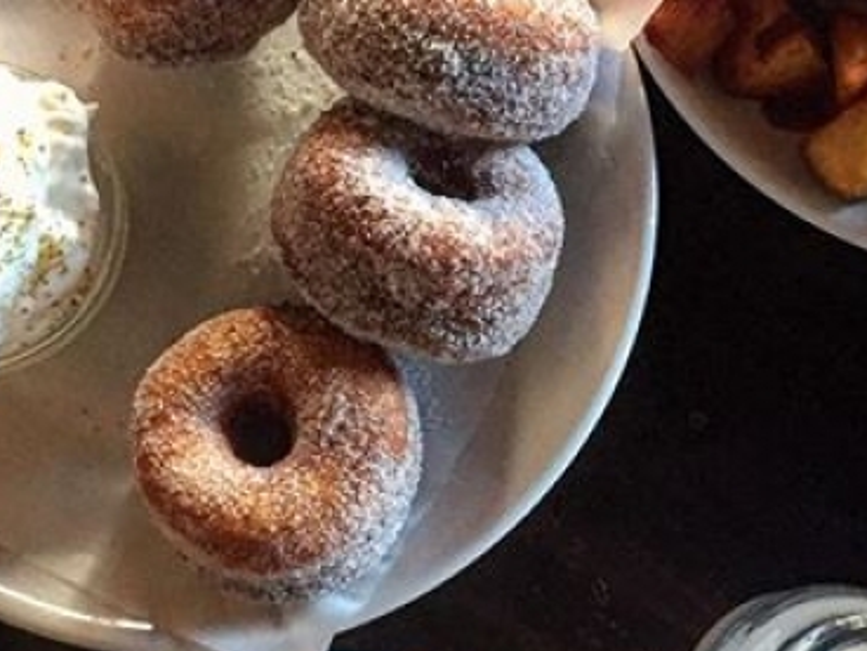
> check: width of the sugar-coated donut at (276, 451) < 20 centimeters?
yes
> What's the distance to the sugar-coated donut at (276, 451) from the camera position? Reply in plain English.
The distance between the lens and the sugar-coated donut at (276, 451) is 35.8 inches.
